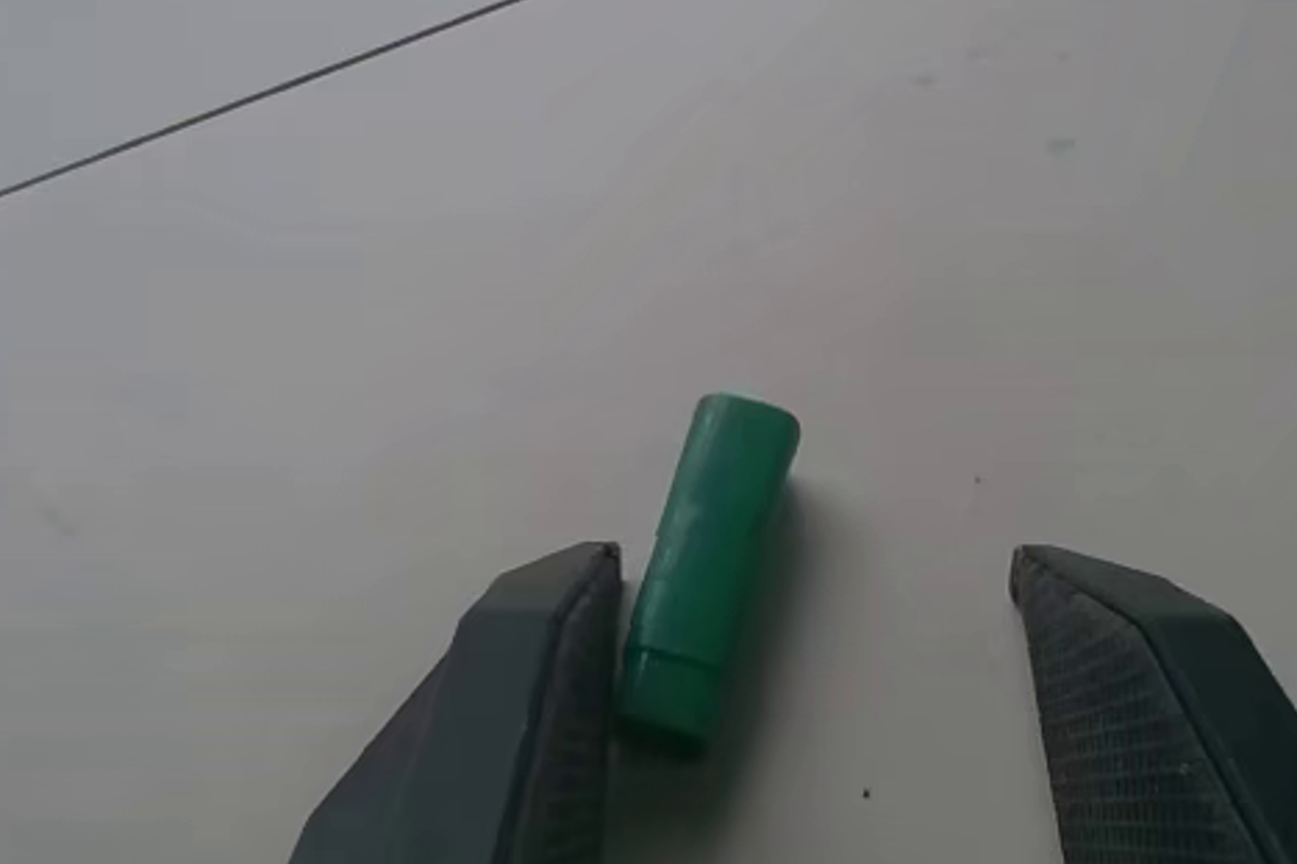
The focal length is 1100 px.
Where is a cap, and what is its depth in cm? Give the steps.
Position in the image: (706, 565)
Opposite edges: (651, 742), (752, 399)
Size in pixels = sqrt((752 - 651)^2 + (742 - 399)^2) = 358 px
Actual size: about 3.3 cm
Distance from the camera = focal length * actual size / size in pixels = 1100 * 3.3 / 358 = 10.1 cm
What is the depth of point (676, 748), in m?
0.096
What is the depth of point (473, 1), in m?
0.154
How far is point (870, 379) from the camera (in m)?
0.117
